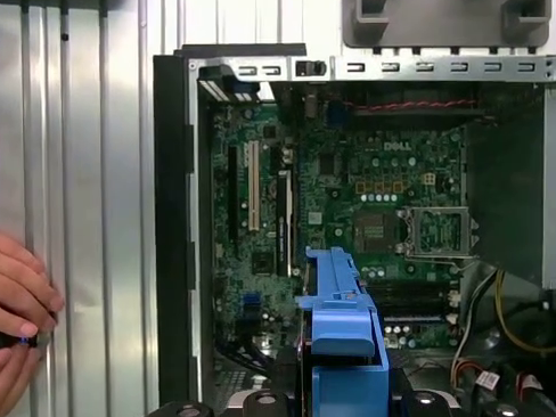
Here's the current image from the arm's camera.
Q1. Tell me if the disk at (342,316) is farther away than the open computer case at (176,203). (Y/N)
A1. N

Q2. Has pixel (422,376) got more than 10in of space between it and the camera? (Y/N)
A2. Y

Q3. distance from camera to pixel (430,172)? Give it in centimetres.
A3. 43.4

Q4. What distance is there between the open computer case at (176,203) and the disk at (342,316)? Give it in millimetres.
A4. 184

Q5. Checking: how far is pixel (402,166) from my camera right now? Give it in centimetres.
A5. 43.6

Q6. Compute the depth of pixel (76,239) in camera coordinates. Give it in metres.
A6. 0.481

